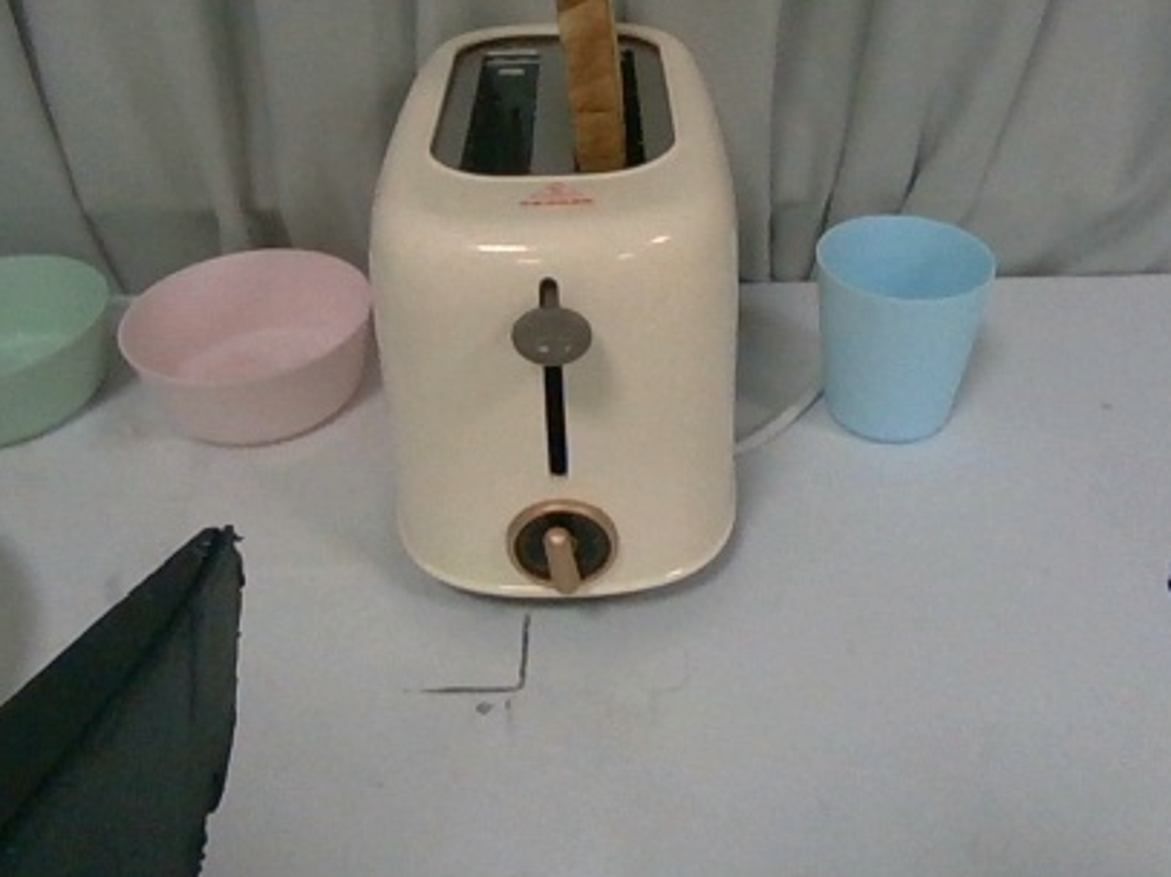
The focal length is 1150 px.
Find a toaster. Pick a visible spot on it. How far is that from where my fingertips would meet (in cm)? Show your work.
Where the fingertips would meet: pixel (659, 534), depth ≈ 10.0 cm
Toaster: pixel (552, 298), depth ≈ 36.2 cm
Forward = object depth - fingertip depth = 36.2 - 10.0 = 26.2 cm
Right of the fingertips ≈ -1.3 cm
Down from the fingertips ≈ -1.6 cm
Total distance = sqrt(forward^2 + right^2 + down^2) = sqrt(26.2^2 + (-1.3)^2 + (-1.6)^2) = 26.3 cm
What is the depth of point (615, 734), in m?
0.388
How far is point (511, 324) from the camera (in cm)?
36.9
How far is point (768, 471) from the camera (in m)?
0.502
